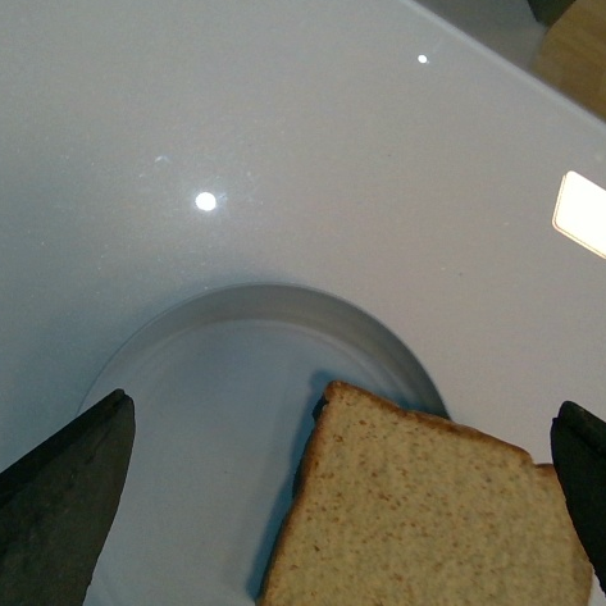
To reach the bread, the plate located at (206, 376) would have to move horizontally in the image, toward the right.
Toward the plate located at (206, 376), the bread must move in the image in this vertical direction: up.
